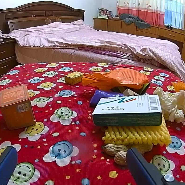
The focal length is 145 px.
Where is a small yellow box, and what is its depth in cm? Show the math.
Pixel: (73, 77)
Edge pixels: (64, 81), (84, 74)
Span in the image = √((84 − 64)² + (81 − 74)²) = 21 px
Real span ≈ 4.8 cm
Depth = focal length × real span / span in the image = 145 × 4.8 / 21 = 33.1 cm
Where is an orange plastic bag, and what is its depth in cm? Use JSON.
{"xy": [116, 79], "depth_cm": 23.6}
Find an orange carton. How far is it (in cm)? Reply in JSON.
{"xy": [16, 106], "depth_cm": 18.2}
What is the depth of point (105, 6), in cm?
317.7
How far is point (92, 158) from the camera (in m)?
0.158
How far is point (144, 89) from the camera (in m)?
0.239
